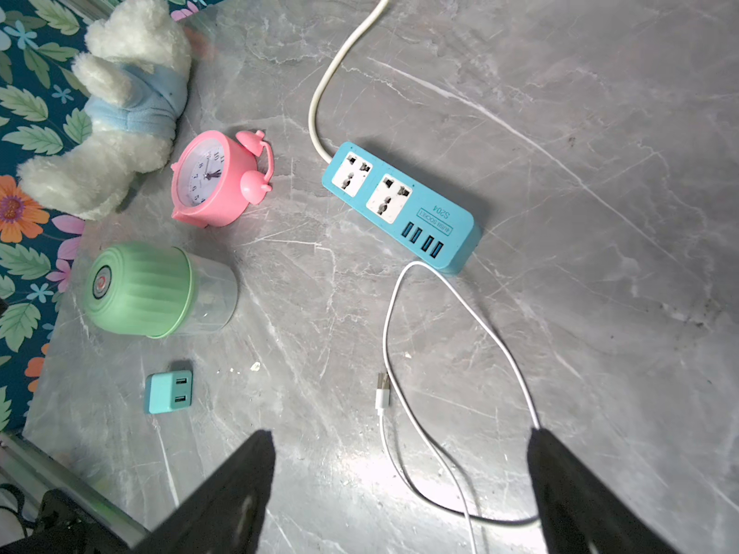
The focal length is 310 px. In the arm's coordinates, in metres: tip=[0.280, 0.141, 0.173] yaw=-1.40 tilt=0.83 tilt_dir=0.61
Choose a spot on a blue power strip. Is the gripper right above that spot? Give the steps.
Blue power strip: at (402, 206)
Going straight down, the gripper lands at: (484, 397)
Offset right in the image ≈ -0.051 m
Offset up in the image ≈ 0.143 m
Image right, in the arm's axes = (cos(yaw), sin(yaw)) = (cos(-1.40), sin(-1.40)) = (0.170, -0.985)
Image up, in the arm's axes = (-sin(yaw), cos(yaw)) = (0.985, 0.170)
Move = offset right × image right + offset up × image up = -0.051 × (0.170, -0.985) + 0.143 × (0.985, 0.170) = (0.132, 0.075) m
Goal = tip + move = (0.280, 0.141) + (0.132, 0.075) = (0.412, 0.216) m
Distance to move = √(0.132² + 0.075²) = 0.152 m
Lined up (within 0.02 m)? 0.152 ≥ 0.02, so no
